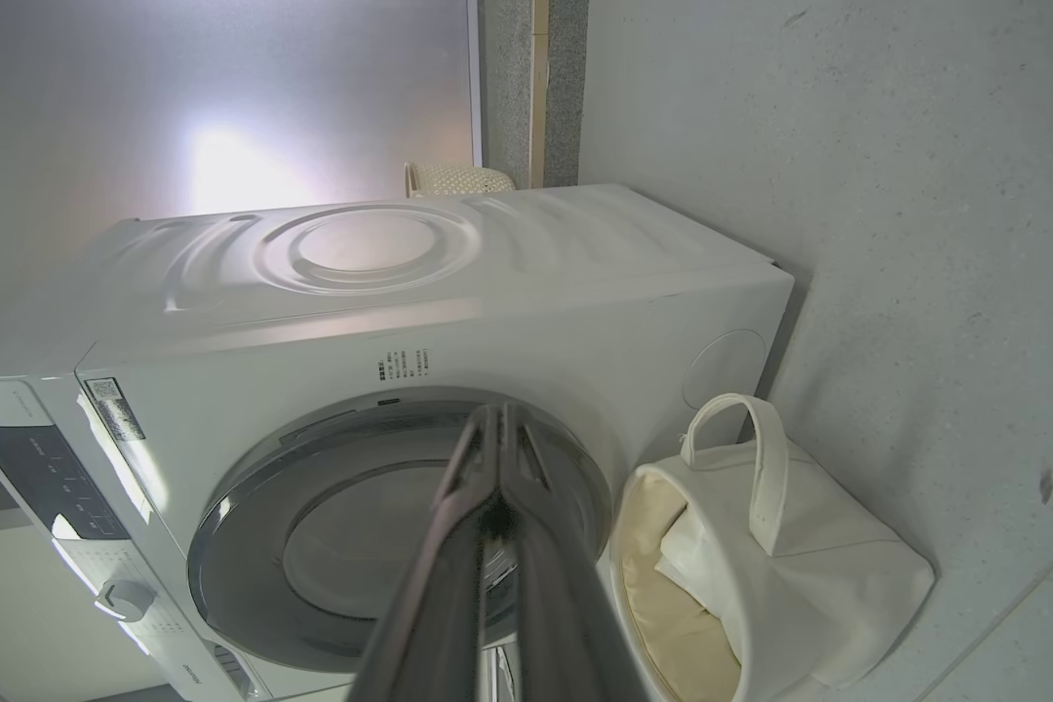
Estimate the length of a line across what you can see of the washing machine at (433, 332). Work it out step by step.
Physical size ≈ 83.8 cm
Edges: (86, 589), (628, 190)
Size in pixels = sqrt((628 - 86)^2 + (589 - 190)^2) = 673 px
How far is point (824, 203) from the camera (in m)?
0.48
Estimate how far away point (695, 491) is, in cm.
43.7
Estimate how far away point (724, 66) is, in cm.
56.7
